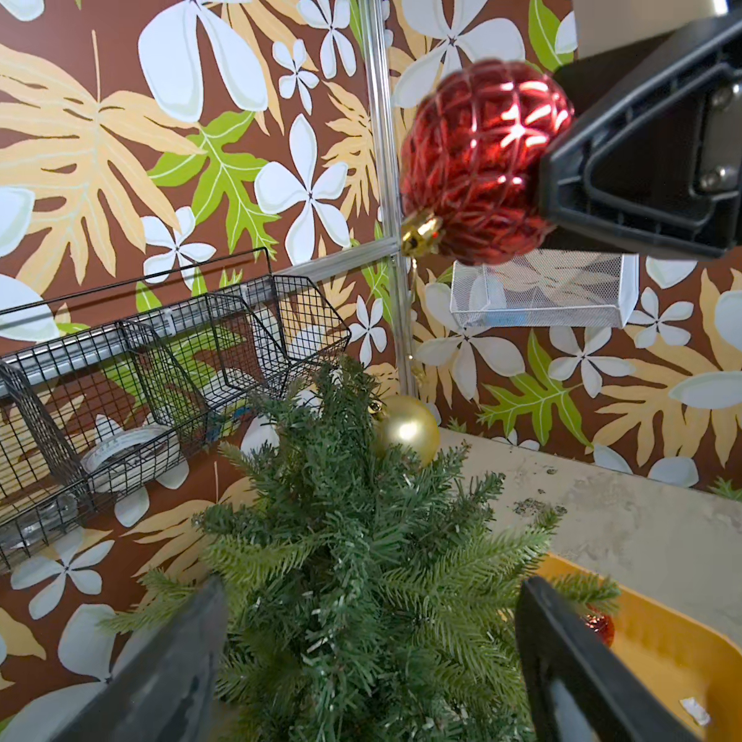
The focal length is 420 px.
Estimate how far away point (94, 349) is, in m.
0.446
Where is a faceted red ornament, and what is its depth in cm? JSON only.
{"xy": [479, 160], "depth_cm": 11.0}
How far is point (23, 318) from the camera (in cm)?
41.8
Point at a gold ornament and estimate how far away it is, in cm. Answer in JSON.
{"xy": [408, 426], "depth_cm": 29.0}
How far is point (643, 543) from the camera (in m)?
0.599
